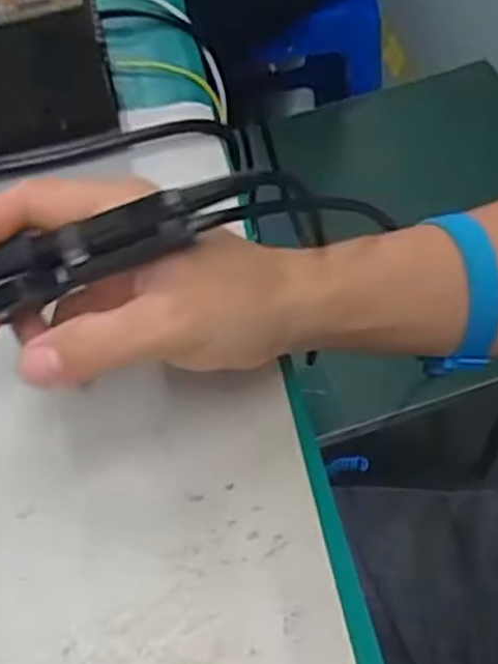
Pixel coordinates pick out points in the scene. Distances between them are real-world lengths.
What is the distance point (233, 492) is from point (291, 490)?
0.083 feet

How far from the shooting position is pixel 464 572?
49.9 cm

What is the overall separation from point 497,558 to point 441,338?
21.7 centimetres

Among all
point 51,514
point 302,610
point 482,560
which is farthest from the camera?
point 482,560

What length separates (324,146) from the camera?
0.893m

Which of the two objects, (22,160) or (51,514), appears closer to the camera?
(51,514)

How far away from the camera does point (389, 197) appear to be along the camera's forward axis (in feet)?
2.968

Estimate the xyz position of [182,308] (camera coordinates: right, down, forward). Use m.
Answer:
(-0.025, -0.007, 0.293)

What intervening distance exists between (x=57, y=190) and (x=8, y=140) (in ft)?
0.527

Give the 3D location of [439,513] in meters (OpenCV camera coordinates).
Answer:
(0.140, 0.133, 0.539)

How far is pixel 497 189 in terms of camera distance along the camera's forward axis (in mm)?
904

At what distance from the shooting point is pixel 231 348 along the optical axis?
1.024 feet

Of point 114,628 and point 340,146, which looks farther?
point 340,146

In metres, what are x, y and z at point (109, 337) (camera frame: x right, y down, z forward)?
(-0.052, 0.004, 0.285)

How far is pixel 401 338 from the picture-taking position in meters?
0.362

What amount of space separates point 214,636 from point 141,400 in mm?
120

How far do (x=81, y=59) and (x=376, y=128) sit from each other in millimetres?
535

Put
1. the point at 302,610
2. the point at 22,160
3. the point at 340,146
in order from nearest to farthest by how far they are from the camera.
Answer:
the point at 302,610
the point at 22,160
the point at 340,146

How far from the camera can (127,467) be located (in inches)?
13.12

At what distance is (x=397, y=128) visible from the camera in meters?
0.897

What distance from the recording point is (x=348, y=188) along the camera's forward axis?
0.898m

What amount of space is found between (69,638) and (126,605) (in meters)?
0.026
